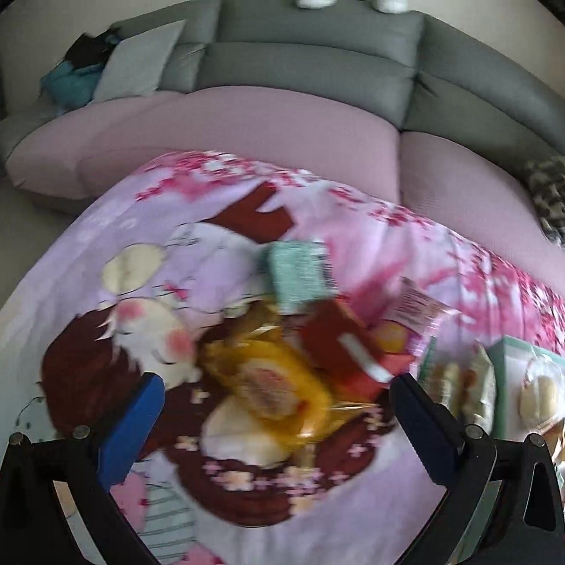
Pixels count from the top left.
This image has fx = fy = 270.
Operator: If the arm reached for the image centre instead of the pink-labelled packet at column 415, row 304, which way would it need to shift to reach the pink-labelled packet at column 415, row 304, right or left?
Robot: right
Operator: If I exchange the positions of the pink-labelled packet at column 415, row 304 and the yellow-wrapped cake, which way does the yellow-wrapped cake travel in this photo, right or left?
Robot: right
